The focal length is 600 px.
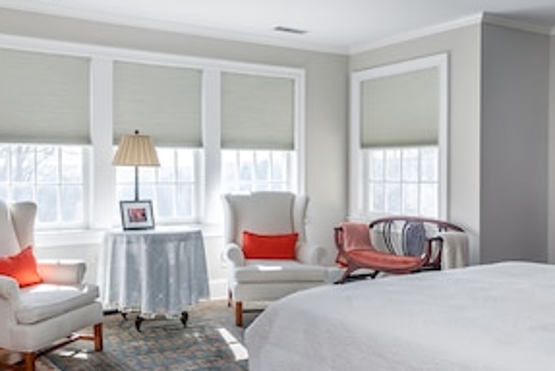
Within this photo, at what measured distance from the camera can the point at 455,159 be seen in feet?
18.3

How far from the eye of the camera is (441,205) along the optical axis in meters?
5.69

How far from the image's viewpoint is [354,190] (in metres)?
6.45

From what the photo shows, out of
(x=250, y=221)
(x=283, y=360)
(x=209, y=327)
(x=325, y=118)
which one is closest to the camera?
(x=283, y=360)

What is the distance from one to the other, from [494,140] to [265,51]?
2.16 metres

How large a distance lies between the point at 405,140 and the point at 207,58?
203cm

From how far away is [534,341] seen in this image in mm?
2055

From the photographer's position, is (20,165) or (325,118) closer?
(20,165)

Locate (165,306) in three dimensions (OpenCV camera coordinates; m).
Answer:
(-0.82, 0.87, 4.20)

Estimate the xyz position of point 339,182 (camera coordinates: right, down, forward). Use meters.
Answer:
(0.59, -0.02, 6.47)

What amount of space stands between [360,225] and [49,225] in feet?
9.03

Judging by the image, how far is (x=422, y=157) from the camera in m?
5.94

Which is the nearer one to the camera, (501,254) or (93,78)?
(93,78)

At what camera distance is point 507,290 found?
2863mm

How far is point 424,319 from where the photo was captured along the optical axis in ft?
7.42

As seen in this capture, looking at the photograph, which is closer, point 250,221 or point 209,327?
point 209,327

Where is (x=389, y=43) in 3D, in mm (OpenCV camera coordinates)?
(1025, -1369, 6134)

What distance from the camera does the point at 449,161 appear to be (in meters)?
5.61

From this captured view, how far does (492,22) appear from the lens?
5423 mm

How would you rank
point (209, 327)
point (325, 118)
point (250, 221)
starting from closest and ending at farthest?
point (209, 327) < point (250, 221) < point (325, 118)

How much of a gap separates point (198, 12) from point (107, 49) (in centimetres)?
81

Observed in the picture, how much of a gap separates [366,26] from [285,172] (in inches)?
61.2

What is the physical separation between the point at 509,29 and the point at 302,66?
1791mm
